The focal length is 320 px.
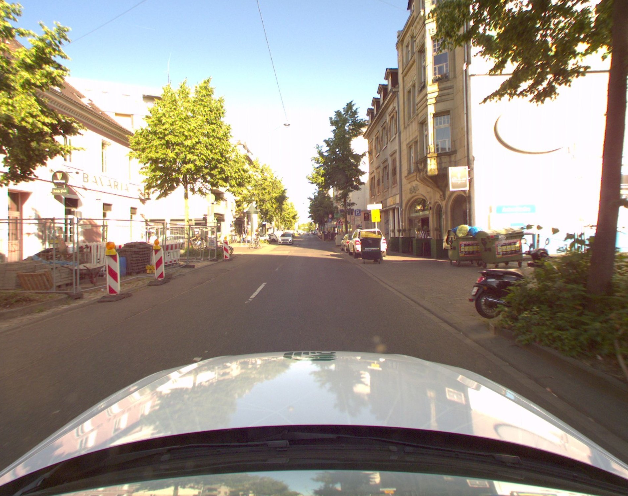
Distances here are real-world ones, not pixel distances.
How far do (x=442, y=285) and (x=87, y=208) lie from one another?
1877cm

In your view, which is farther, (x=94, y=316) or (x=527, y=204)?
(x=527, y=204)

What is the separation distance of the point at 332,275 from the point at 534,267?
7172 millimetres

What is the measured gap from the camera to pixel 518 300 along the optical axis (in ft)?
15.7

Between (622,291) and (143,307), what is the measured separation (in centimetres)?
777

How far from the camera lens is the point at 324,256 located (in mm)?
20672

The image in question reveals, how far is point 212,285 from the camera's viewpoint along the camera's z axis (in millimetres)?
9736

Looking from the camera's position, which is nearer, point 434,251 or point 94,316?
point 94,316

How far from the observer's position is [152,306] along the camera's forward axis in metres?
7.04

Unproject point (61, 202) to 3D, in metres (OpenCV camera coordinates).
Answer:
(-12.75, -2.28, 15.72)

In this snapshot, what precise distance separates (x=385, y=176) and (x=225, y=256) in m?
16.1

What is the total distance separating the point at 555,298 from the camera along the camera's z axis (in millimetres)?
4260

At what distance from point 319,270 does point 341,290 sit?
15.0 feet

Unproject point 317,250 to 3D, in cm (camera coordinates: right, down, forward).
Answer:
(28, 21, 2707)

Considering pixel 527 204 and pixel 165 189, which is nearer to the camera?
pixel 527 204

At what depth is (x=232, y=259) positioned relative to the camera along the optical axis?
63.8 ft

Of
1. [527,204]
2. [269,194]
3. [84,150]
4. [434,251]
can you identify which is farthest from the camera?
[269,194]

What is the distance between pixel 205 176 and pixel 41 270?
1247cm

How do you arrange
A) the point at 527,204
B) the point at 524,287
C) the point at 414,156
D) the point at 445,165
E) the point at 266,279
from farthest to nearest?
the point at 414,156 → the point at 445,165 → the point at 527,204 → the point at 266,279 → the point at 524,287

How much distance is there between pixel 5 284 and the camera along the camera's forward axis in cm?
849

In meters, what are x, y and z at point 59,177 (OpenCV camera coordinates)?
(-12.23, -3.36, 14.94)

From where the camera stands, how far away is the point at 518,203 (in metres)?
13.7

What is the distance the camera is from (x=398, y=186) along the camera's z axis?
81.2 feet
